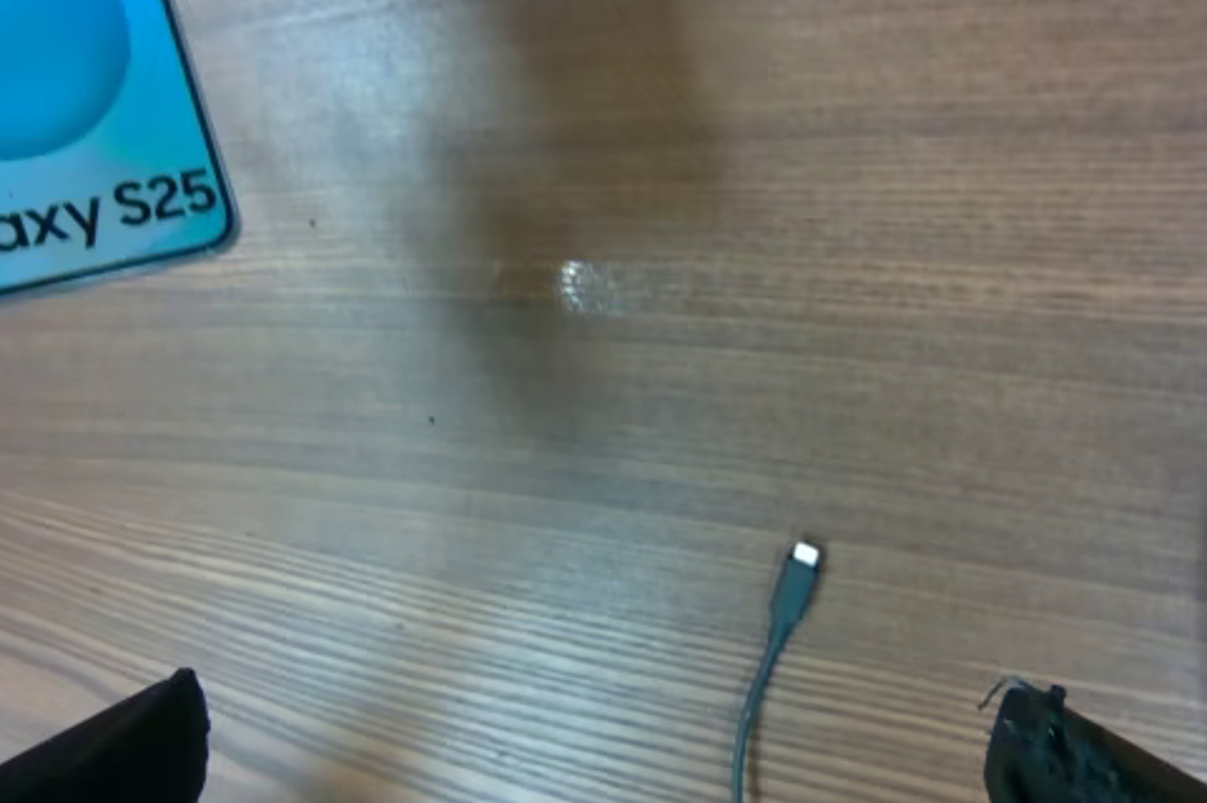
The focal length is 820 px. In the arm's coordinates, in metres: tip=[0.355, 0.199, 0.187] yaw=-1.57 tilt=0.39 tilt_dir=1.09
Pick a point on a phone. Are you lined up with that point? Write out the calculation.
Phone: pixel (13, 151)
Where the gripper would land: (804, 395)
Offset right in the image: about -0.137 m
Offset up in the image: about 0.069 m
Image right, in the arm's axes = (cos(yaw), sin(yaw)) = (cos(-1.57), sin(-1.57)) = (0.001, -1.000)
Image up, in the arm's axes = (-sin(yaw), cos(yaw)) = (1.000, 0.001)
Move = offset right * image right + offset up * image up = -0.137 * (0.001, -1.000) + 0.069 * (1.000, 0.001) = (0.069, 0.137) m
Target = tip + move = (0.355, 0.199) + (0.069, 0.137) = (0.424, 0.336) m
Distance to move = sqrt(0.069^2 + 0.137^2) = 0.153 m
Lined up (within 0.02 m)? 0.153 >= 0.02, so no
